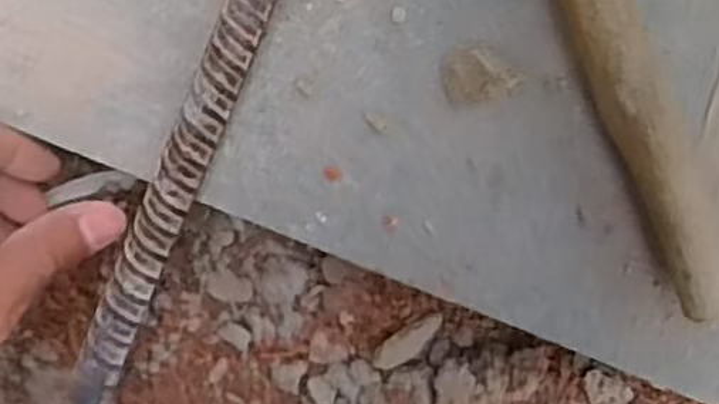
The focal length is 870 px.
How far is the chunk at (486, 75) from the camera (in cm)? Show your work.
Edge pixels: (440, 76), (523, 76)
Physical span ≈ 3.1 cm
Span in the image = 523 − 440 = 83 px
Depth = focal length × physical span / span in the image = 870 × 3.1 / 83 = 32.5 cm
